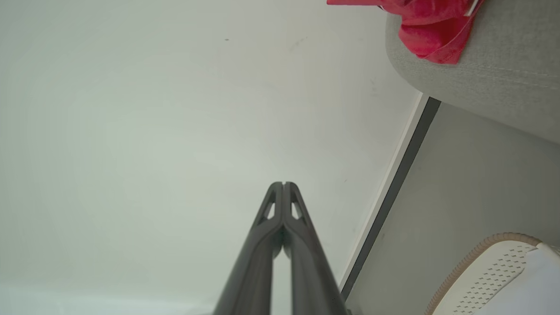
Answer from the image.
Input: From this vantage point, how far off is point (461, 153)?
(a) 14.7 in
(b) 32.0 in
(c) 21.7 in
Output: c
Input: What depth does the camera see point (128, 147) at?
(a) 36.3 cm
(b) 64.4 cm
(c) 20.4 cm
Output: b
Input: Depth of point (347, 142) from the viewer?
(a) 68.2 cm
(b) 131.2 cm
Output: a
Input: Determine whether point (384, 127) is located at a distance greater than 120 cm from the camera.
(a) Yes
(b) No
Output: b
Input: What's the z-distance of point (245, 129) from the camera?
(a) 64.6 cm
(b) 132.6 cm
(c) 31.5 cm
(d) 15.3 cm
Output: a
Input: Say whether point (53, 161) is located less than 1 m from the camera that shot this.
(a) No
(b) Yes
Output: b
